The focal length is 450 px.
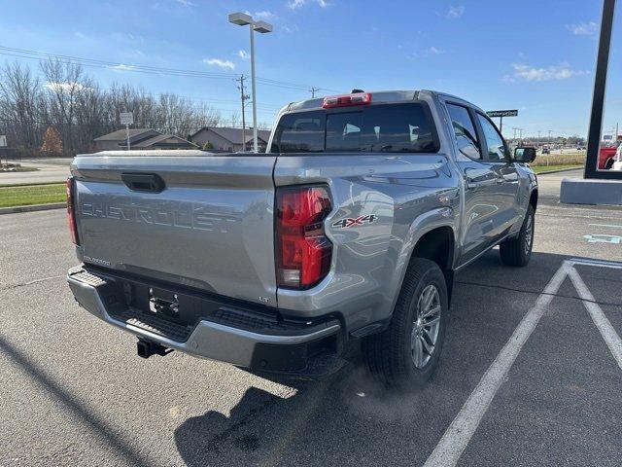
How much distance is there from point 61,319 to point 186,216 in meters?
2.76

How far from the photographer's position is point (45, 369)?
331 centimetres

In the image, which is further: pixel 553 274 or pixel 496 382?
pixel 553 274

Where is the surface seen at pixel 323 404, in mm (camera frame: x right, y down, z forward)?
(78, 1097, 2871)

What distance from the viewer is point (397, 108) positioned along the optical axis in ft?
12.3

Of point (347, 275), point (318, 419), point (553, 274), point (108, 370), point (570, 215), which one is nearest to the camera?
point (347, 275)

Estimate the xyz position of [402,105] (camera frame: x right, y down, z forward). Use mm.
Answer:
(764, -1063, 3715)

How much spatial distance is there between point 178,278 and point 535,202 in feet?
18.4

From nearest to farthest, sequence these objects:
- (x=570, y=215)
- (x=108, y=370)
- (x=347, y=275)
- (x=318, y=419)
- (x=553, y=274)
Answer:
(x=347, y=275), (x=318, y=419), (x=108, y=370), (x=553, y=274), (x=570, y=215)

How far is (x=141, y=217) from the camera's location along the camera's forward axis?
8.27 ft

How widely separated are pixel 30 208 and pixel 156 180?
39.4 feet

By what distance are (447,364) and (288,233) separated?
2.03m

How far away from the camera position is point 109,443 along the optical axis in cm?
248

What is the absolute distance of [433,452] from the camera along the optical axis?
238 centimetres

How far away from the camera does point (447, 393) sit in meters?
2.98

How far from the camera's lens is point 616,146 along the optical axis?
2622cm

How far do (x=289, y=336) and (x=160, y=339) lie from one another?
2.70 feet

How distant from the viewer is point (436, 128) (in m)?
3.56

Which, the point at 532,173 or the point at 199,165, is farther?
the point at 532,173

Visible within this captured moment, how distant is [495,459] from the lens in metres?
2.33

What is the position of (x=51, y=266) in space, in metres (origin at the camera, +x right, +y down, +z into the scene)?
(-3.56, 0.45, 6.14)

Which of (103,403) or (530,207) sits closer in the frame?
(103,403)

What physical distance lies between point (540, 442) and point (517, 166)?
380cm
